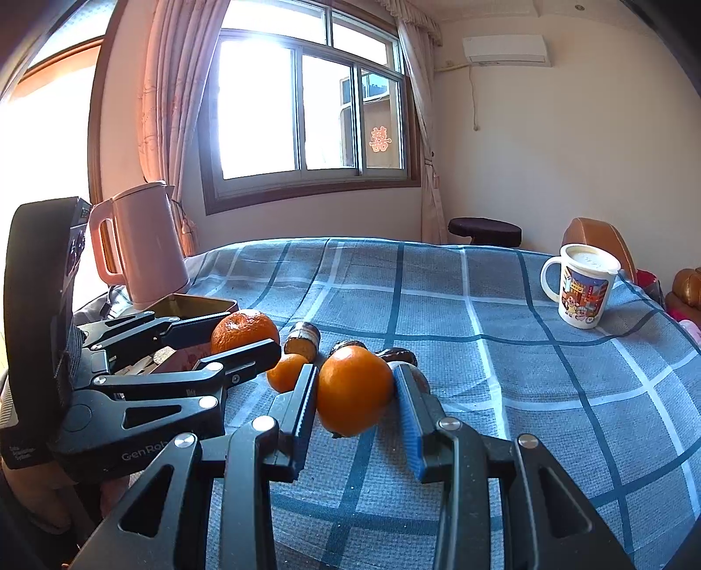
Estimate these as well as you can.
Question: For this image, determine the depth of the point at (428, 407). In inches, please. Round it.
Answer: 3 inches

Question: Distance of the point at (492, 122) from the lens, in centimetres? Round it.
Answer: 175 centimetres

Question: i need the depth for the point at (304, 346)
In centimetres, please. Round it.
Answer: 25 centimetres

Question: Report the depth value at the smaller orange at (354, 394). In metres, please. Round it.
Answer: 0.10 metres

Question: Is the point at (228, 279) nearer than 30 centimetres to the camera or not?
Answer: no

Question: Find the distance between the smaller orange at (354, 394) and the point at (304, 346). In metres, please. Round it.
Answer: 0.16 metres

